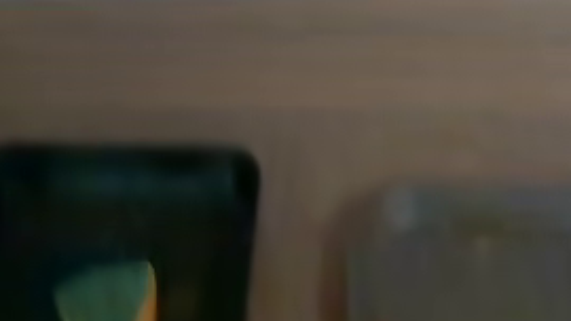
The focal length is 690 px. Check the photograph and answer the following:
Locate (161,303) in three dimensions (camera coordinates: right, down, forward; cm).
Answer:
(-7.1, 8.0, 39.7)

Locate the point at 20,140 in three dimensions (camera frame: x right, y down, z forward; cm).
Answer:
(-19.4, -1.5, 49.0)

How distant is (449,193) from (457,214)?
1.7cm

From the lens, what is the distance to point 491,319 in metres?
0.383

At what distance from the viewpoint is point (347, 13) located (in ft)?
1.834

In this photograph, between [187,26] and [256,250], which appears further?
[187,26]

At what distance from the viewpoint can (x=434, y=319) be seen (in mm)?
384

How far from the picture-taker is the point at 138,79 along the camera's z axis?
1.721 ft

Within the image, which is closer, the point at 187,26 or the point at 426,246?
the point at 426,246

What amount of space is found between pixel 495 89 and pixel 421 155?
8.2 cm

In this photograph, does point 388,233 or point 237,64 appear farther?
point 237,64

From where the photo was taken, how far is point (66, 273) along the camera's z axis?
1.353 feet

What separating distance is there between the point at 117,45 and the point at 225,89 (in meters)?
0.111

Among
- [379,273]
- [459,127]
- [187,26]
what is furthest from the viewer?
[187,26]

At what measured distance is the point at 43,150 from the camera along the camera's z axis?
17.02 inches

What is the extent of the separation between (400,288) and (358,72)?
0.588 feet

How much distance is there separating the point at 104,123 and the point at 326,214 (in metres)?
0.179

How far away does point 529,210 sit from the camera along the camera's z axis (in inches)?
16.76

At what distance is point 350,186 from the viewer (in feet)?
1.465

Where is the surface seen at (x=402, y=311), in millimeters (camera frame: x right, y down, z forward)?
(63, 81, 389)

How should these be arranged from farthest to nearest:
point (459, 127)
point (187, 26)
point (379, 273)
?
point (187, 26), point (459, 127), point (379, 273)

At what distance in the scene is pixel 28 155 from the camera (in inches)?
17.11

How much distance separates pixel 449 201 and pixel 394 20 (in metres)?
0.181
